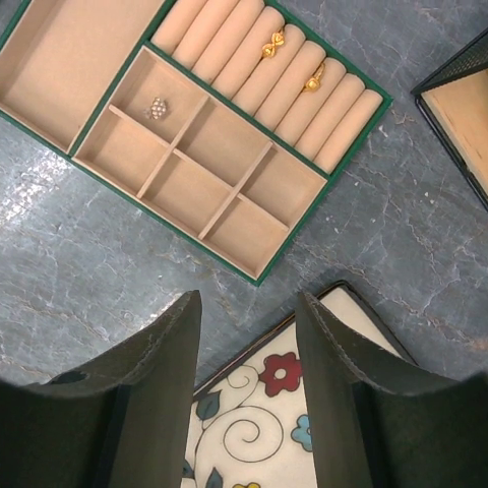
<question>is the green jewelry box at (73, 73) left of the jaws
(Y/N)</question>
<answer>Y</answer>
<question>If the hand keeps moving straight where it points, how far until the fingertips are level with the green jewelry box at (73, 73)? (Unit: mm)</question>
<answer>169 mm</answer>
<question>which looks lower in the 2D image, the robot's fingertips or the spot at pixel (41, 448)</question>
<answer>the spot at pixel (41, 448)</answer>
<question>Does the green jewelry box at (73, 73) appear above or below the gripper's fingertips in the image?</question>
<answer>above</answer>
